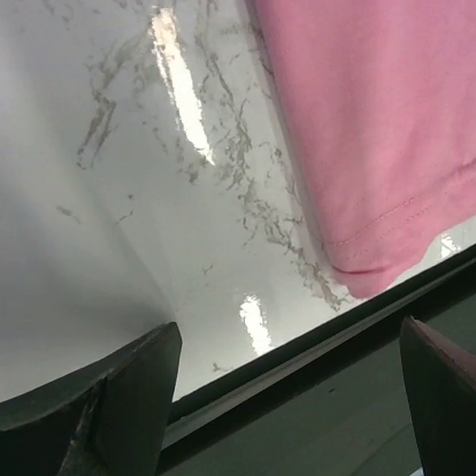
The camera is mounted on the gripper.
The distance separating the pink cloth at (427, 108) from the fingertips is 9.5 centimetres.
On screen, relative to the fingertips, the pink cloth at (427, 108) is higher.
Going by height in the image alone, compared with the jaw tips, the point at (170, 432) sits lower.
